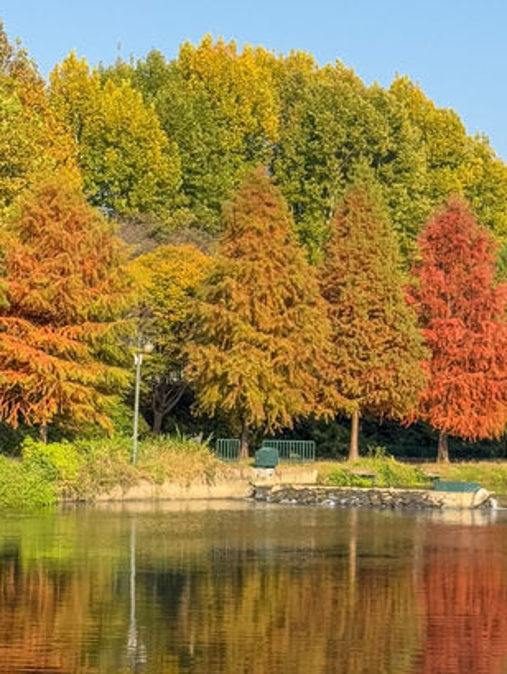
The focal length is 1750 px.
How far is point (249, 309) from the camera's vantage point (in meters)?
76.7

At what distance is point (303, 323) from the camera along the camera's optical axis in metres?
78.3

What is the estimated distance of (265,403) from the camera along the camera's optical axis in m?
77.4

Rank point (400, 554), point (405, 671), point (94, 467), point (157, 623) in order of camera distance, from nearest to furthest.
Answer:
point (405, 671), point (157, 623), point (400, 554), point (94, 467)

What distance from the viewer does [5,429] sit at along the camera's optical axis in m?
70.0

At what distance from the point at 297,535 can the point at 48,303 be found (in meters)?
22.6

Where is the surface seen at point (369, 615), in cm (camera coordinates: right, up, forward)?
(190, -458, 2863)

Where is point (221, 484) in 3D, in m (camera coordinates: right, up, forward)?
(-1.29, -5.93, 70.40)

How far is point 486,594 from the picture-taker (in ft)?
108

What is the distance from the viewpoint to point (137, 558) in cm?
3841

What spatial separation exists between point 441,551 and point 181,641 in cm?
2087

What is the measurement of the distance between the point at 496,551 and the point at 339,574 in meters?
9.42

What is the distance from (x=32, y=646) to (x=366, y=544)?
2365cm

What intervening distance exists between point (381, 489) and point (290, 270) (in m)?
13.0

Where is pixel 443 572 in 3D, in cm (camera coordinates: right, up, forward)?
(411, -510, 3772)

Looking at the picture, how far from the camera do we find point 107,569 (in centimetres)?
3516

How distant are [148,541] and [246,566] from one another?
6.73 meters

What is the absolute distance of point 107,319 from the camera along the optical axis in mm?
70840

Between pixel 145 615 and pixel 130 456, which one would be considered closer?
pixel 145 615

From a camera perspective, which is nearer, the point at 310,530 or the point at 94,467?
the point at 310,530

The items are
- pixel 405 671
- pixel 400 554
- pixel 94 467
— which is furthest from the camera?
pixel 94 467

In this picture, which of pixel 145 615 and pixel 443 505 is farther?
pixel 443 505

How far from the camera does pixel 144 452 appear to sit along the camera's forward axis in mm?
69177
